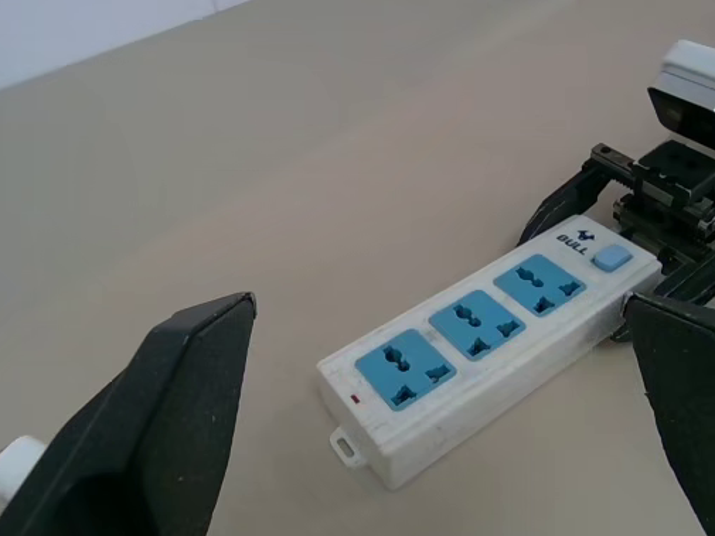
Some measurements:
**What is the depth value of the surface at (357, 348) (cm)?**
Depth: 25.5 centimeters.

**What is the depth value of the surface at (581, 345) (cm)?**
Depth: 26.2 centimeters.

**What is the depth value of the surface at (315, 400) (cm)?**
Depth: 27.0 centimeters.

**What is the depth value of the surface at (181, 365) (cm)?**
Depth: 7.1 centimeters.

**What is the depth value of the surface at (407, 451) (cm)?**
Depth: 22.2 centimeters.

